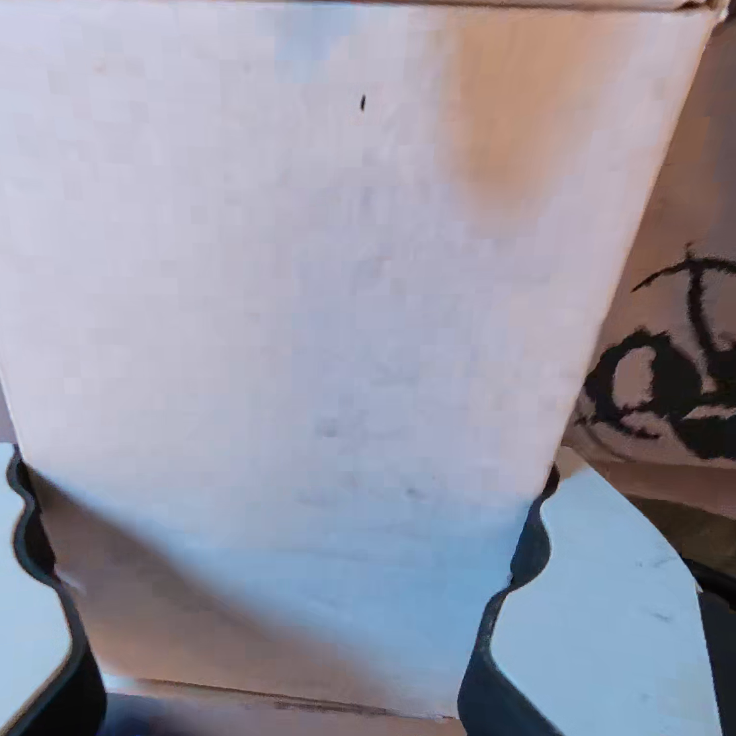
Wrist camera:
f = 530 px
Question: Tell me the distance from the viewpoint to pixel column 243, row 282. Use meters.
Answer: 0.087

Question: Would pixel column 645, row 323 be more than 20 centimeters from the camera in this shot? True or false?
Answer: True

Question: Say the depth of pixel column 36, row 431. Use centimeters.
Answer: 9.4

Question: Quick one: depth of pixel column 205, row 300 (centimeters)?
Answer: 8.7

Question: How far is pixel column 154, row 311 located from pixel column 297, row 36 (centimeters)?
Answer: 4.3

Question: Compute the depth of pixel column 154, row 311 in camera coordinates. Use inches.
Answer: 3.4

